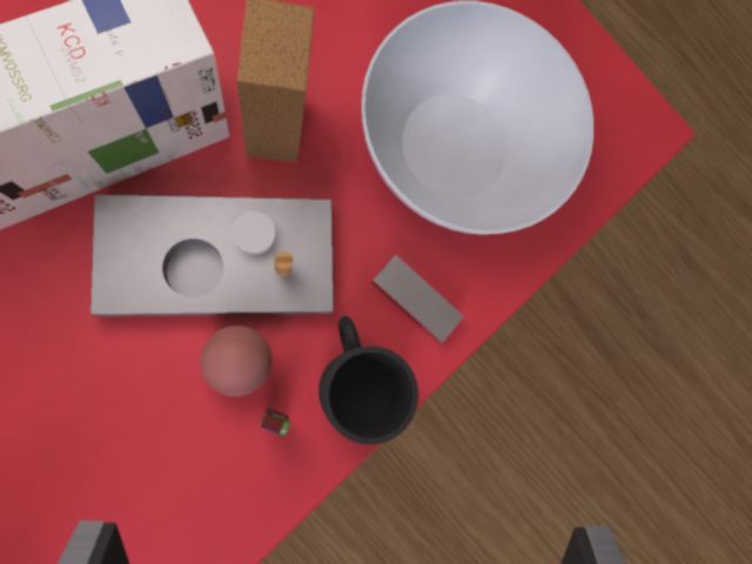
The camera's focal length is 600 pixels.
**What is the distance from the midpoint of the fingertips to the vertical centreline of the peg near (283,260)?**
112 mm.

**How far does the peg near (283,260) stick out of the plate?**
41 mm.

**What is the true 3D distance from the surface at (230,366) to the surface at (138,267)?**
115 mm.

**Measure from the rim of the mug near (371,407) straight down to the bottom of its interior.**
67 mm.

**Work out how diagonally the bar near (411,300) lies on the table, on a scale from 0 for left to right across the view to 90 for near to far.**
41 deg.

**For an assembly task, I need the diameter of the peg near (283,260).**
14 mm.

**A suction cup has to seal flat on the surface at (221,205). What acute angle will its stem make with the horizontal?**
90 deg.

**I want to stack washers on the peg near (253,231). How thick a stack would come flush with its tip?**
12 mm.

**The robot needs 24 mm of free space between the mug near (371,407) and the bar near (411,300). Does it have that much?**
Yes.

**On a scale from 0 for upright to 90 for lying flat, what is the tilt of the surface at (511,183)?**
44 deg.

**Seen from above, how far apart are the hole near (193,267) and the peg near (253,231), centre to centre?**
56 mm.

